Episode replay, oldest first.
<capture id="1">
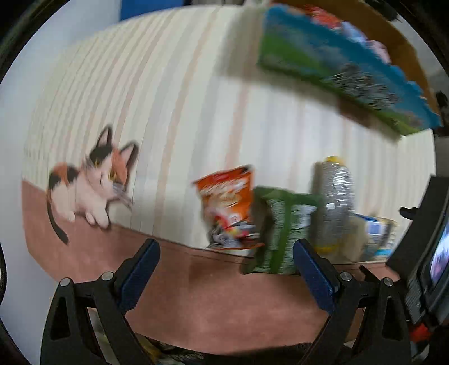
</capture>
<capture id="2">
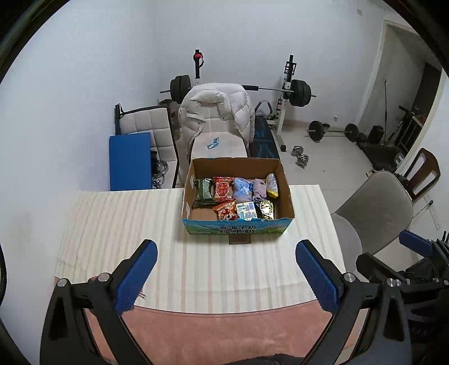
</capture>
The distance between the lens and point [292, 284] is 452 mm.
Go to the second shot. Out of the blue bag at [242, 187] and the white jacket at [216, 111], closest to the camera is the blue bag.
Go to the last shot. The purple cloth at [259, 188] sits 610 mm from the camera.
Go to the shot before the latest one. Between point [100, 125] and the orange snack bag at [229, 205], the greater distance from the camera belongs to point [100, 125].
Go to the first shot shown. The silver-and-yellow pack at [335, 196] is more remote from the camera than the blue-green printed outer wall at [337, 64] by 59 mm.
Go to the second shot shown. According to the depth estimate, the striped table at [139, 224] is 573 mm from the camera.
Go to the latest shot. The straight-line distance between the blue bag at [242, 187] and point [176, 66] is 1770 mm.
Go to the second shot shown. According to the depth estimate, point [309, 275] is 87 mm from the camera.
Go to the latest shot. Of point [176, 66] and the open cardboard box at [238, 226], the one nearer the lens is the open cardboard box at [238, 226].
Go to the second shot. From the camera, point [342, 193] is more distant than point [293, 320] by 1156 mm.
